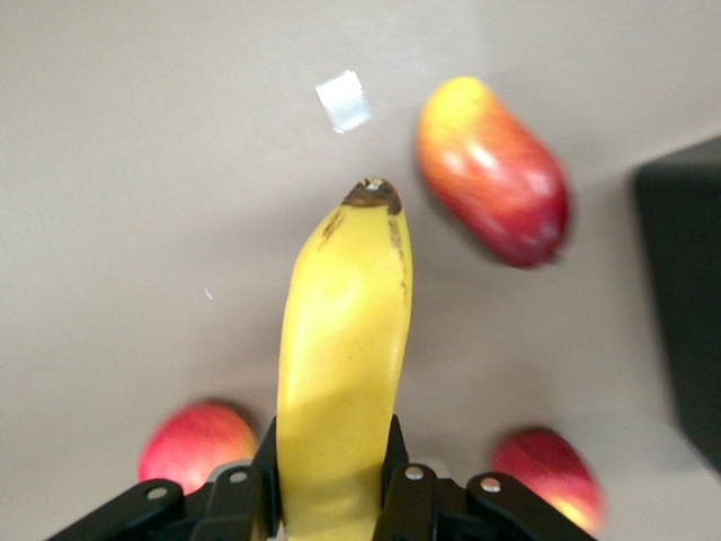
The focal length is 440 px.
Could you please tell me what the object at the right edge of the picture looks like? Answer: A black, box-like object
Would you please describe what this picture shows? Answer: A black gripper holds a yellow banana upright above a pale grey surface, with red and yellow fruits, a small shiny piece of tape and a black box-like object around it.
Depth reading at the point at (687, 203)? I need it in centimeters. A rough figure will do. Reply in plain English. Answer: Depth: 23 centimeters.
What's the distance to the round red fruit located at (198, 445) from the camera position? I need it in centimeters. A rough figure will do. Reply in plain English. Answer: I'd estimate 29 centimeters.
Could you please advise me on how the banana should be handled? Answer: Please hold it gently but steadily around its sides, so that it doesn't bruise or slip.
